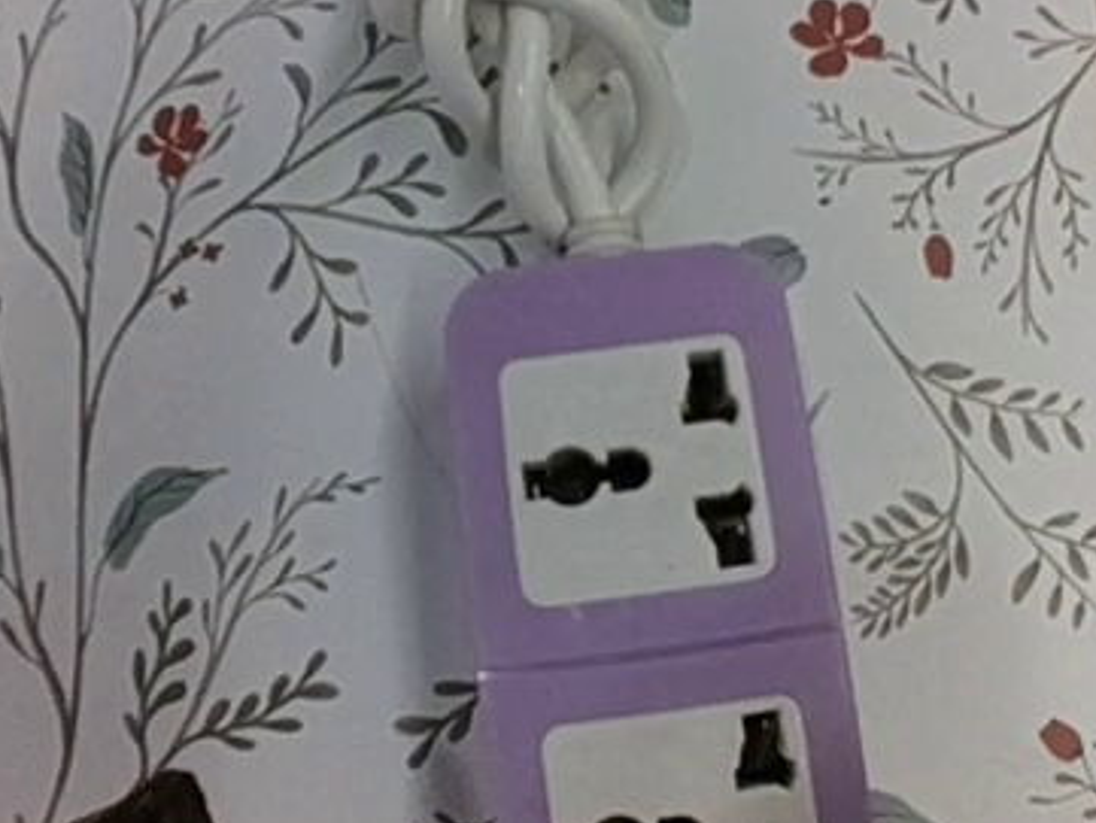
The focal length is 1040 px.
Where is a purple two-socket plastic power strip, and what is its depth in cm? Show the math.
Pixel: (563, 666)
Edge pixels: (483, 693), (841, 645)
Size in the image = √((841 - 483)² + (693 - 645)²) = 361 px
Physical size ≈ 4.7 cm
Distance = focal length · physical size / size in the image = 1040 · 4.7 / 361 = 13.5 cm
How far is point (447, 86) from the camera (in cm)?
16.2
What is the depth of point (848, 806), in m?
0.123
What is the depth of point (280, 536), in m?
0.162
